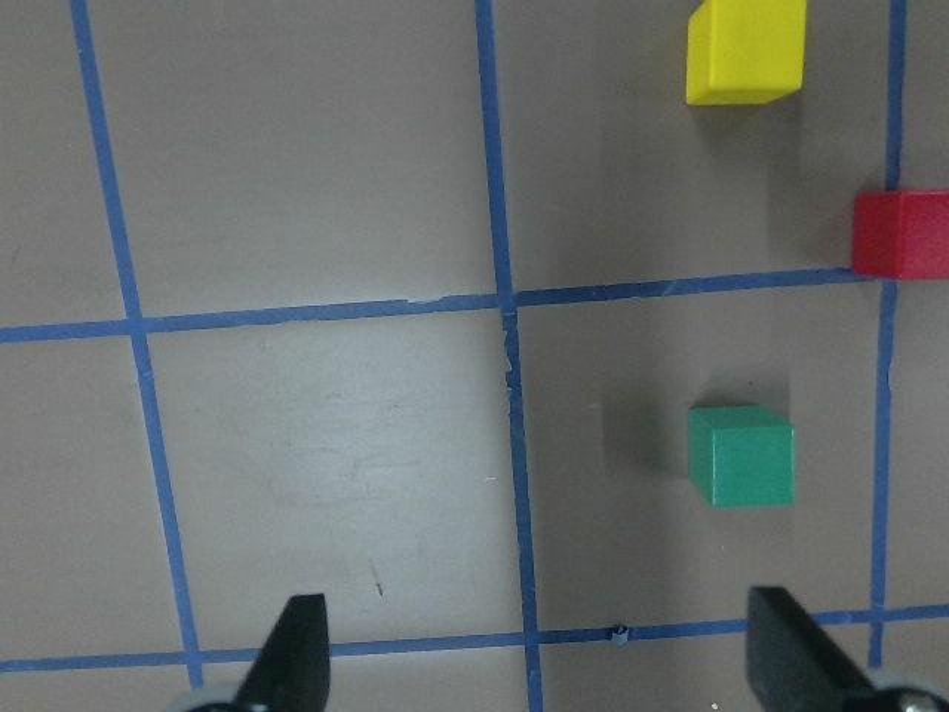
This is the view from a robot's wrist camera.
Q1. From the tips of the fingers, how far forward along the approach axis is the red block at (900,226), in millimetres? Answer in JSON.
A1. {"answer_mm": 235}

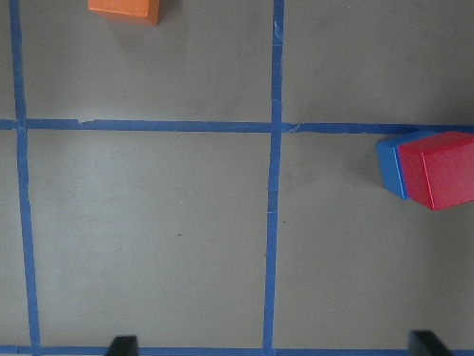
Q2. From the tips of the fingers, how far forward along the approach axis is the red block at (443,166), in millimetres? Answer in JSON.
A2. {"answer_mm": 191}

